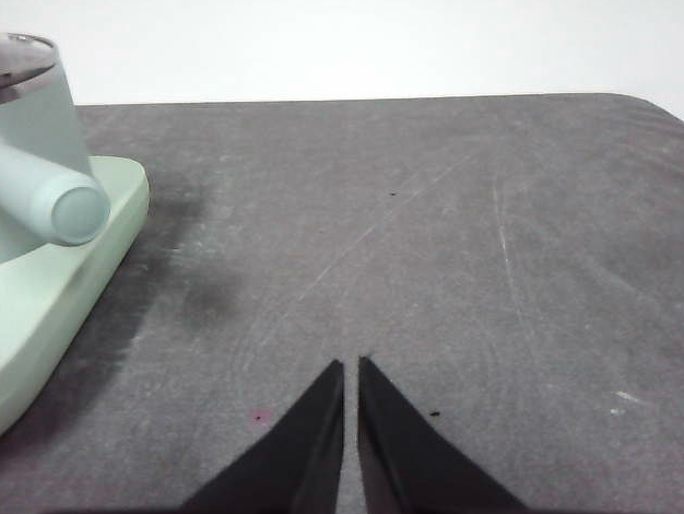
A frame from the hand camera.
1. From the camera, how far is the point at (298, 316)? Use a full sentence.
The estimated depth of the point at (298, 316) from the camera is 0.312 metres.
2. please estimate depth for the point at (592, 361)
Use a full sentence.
Measured from the camera, the point at (592, 361) is 0.277 metres away.
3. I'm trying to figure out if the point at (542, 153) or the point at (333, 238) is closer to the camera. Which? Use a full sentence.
Comparing the point at (542, 153) with the point at (333, 238), the nearer to the camera is the point at (333, 238).
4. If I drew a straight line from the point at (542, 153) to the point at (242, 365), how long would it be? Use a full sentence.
Taking depth into account, the point at (542, 153) and the point at (242, 365) are 0.399 metres apart.
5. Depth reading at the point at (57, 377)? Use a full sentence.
Looking through the camera, the point at (57, 377) is about 0.273 metres away.
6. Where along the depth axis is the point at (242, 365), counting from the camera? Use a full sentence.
Measured from the camera, the point at (242, 365) is 0.279 metres away.
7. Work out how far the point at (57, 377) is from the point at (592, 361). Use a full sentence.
The 3D distance between the point at (57, 377) and the point at (592, 361) comes to 0.296 metres.
